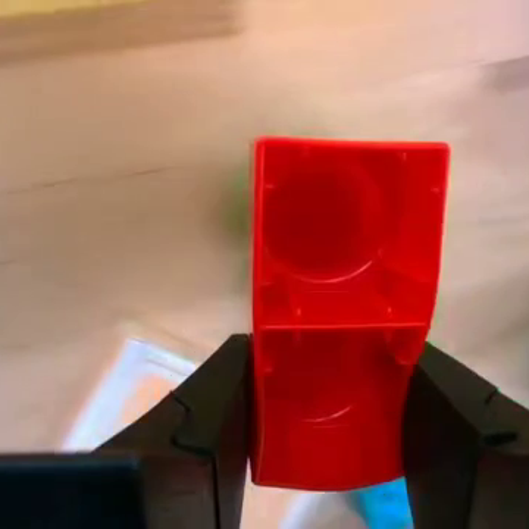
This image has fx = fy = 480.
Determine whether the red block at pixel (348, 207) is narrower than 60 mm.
yes
